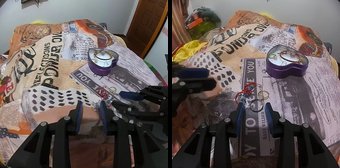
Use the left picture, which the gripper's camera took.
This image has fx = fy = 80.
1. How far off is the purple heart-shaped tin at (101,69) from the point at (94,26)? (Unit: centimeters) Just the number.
55.0
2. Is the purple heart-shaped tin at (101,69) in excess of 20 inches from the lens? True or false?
false
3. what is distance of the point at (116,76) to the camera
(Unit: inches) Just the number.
8.4
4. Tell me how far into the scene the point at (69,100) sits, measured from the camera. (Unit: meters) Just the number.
0.146
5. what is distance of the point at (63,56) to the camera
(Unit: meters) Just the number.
0.229
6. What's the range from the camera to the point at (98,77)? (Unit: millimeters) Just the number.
216
